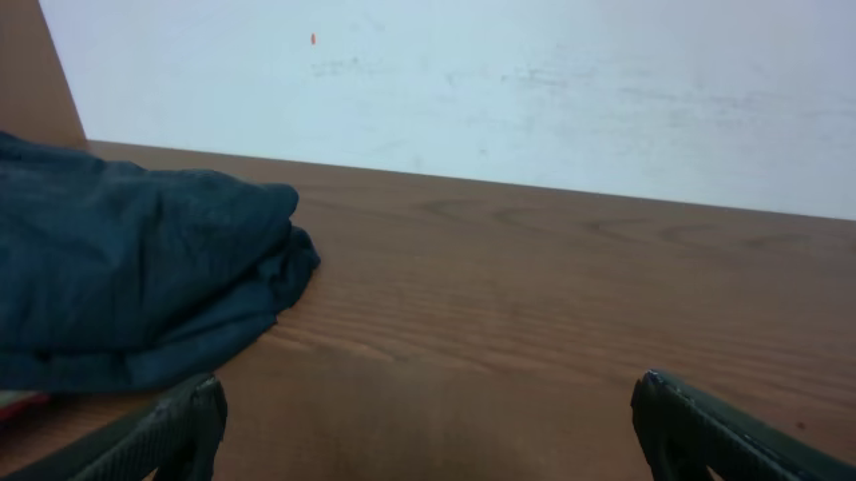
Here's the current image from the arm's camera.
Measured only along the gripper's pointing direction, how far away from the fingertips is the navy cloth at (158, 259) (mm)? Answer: Roughly 157 millimeters
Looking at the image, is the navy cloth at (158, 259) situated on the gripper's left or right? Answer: Left
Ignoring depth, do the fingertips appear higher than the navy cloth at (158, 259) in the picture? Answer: No
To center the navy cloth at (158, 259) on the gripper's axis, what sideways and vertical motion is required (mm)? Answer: Left: 164 millimeters, then down: 52 millimeters
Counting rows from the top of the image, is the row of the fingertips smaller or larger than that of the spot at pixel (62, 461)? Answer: Smaller
